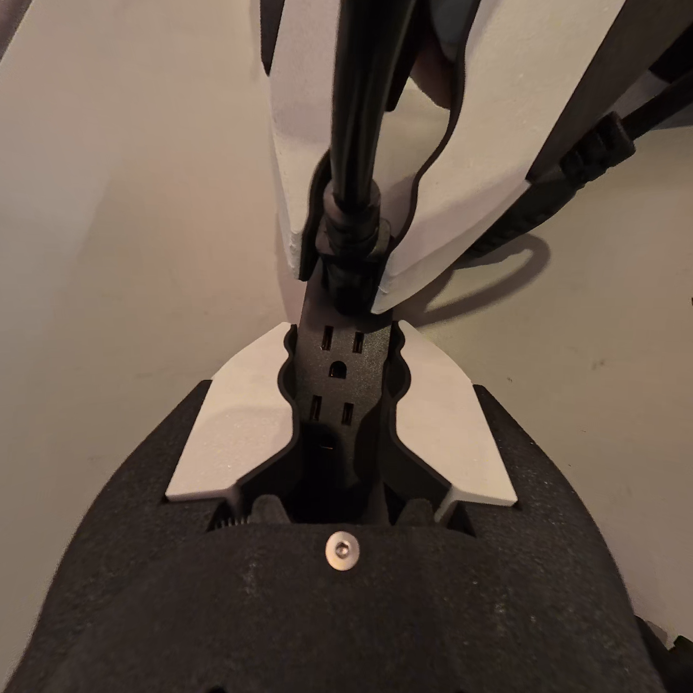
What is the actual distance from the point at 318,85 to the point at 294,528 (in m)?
0.102

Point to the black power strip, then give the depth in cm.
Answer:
(339, 360), 11.6 cm

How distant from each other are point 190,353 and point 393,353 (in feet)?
0.329

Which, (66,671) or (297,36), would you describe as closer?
(66,671)

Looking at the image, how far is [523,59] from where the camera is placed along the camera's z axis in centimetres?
6.3

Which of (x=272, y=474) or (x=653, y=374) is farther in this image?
(x=653, y=374)

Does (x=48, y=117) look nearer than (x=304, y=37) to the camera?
No

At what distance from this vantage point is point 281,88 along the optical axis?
0.252 ft

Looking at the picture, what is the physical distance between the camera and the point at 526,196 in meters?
0.114

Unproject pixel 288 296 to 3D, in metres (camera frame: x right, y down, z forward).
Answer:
(-0.030, -0.026, 0.150)

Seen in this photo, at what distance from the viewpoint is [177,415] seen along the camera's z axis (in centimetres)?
7.9

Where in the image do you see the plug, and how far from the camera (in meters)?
[350,258], 0.086 meters

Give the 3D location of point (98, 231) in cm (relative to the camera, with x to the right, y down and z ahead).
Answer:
(-13.5, -6.3, 15.9)

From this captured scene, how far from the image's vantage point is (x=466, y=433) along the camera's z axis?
0.248ft

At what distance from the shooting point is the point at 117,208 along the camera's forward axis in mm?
161

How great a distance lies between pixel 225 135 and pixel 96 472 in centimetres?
19.0

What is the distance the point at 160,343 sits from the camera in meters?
0.146

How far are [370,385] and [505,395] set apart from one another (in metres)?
0.071

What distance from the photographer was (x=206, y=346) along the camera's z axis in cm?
14.6
